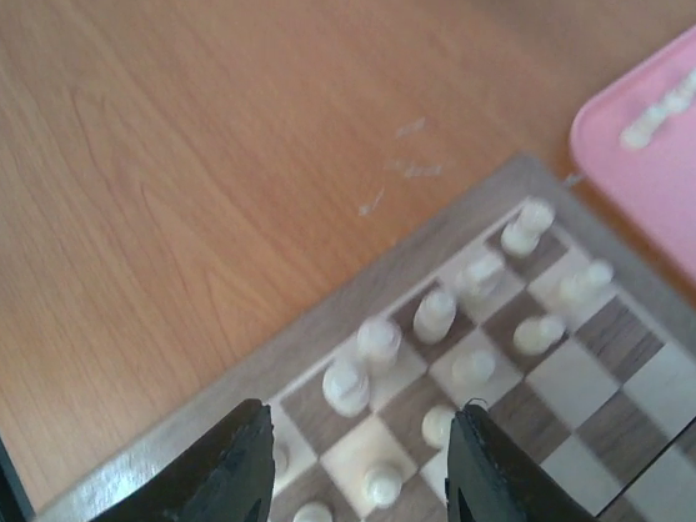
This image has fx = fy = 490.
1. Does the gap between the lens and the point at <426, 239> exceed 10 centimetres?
Yes
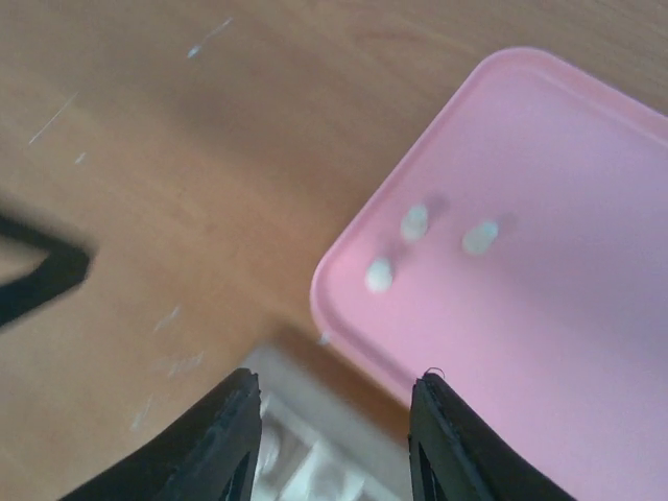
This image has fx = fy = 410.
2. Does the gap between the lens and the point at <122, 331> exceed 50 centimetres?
No
